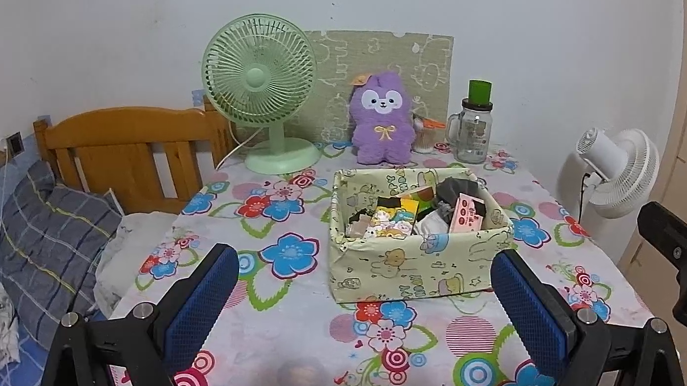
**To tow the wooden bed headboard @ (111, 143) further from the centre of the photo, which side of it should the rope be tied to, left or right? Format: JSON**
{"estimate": "left"}

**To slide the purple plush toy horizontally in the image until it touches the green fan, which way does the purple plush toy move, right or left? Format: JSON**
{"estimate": "left"}

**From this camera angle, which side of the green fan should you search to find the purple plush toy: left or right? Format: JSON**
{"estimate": "right"}

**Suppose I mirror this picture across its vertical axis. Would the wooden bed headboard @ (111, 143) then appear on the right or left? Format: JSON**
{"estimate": "right"}

